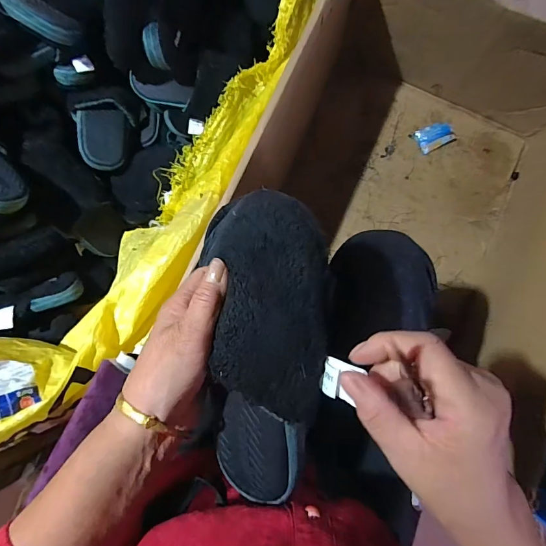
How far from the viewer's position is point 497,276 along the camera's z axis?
0.702 metres

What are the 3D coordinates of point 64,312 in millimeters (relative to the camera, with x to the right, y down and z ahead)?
(-400, 77, 715)

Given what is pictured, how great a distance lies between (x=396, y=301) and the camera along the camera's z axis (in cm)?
33.9

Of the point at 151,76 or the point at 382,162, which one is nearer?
the point at 151,76

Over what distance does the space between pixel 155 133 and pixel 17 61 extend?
0.220 m

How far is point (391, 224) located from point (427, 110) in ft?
0.905

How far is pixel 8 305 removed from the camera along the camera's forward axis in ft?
2.142

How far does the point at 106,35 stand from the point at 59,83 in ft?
0.457

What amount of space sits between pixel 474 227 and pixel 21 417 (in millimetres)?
849

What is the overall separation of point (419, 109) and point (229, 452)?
2.715ft

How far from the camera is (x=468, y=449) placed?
0.569 ft

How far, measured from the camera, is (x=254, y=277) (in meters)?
0.239

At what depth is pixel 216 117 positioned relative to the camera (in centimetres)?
60.9

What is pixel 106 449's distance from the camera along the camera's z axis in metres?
0.227

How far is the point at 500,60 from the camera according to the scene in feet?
2.083

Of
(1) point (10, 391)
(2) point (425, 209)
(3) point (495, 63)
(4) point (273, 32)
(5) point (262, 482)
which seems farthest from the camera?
(2) point (425, 209)

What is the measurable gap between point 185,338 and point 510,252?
27.81 inches

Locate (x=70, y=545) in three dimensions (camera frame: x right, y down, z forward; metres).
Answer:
(-0.120, 0.162, 0.219)

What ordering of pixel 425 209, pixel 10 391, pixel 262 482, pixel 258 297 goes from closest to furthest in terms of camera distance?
pixel 258 297, pixel 262 482, pixel 10 391, pixel 425 209

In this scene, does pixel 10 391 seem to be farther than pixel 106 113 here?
No

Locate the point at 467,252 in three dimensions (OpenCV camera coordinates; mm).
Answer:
(415, -43, 787)

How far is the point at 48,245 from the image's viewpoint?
2.142ft
